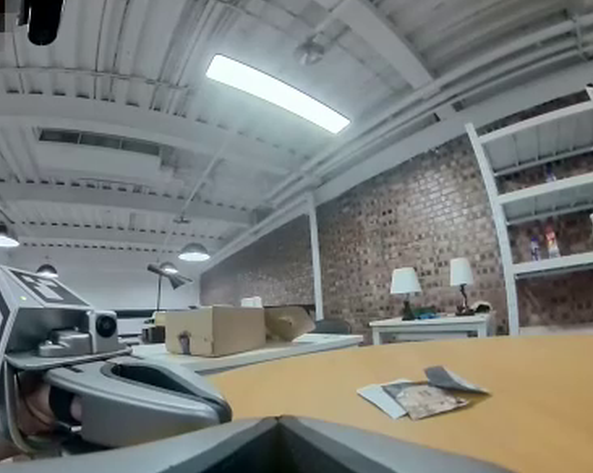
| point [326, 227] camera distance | 3.12 m |
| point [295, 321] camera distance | 0.75 m |
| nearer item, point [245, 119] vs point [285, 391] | Point [285, 391] |
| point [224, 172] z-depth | 3.28 m |
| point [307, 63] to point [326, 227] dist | 1.95 m |
